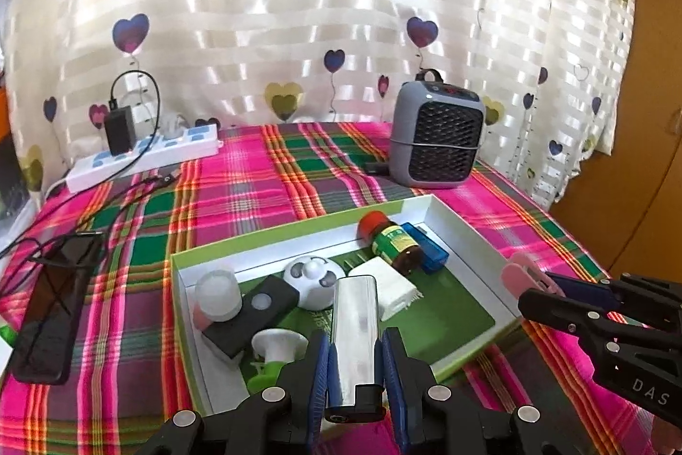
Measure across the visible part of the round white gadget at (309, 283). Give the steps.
True size ~ 3.8 cm
Endpoints: (299, 307), (322, 257)
Apparent size = sqrt((322 - 299)**2 + (307 - 257)**2) = 55 px
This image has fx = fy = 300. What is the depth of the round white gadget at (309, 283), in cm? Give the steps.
Distance = focal length * true size / apparent size = 300 * 3.8 / 55 = 20.7 cm
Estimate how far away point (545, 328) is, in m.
0.21
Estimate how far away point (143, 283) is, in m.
0.20
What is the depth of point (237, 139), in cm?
41.4
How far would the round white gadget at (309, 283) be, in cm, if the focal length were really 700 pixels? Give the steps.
Distance = focal length * true size / apparent size = 700 * 3.8 / 55 = 48.4 cm
